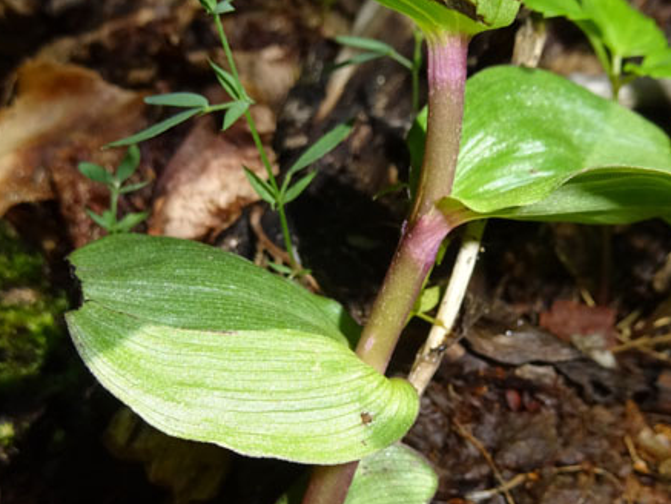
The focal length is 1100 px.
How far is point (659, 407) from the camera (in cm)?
21.3
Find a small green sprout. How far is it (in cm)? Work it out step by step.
Pixel: (115, 192)
Edge pixels: (115, 234), (125, 151)
Size in the image = √((125 − 115)² + (234 − 151)²) = 84 px
Physical size ≈ 1.5 cm
Depth = focal length × physical size ÷ size in the image = 1100 × 1.5 ÷ 84 = 19.6 cm
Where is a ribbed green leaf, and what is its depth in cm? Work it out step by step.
Pixel: (231, 352)
Edge pixels: (74, 266), (403, 432)
Size in the image = √((403 − 74)² + (432 − 266)²) = 369 px
Physical size ≈ 4.8 cm
Depth = focal length × physical size ÷ size in the image = 1100 × 4.8 ÷ 369 = 14.3 cm
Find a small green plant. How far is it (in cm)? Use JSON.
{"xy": [221, 74], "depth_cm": 17.0}
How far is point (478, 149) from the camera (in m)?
0.17
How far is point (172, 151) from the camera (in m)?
0.23
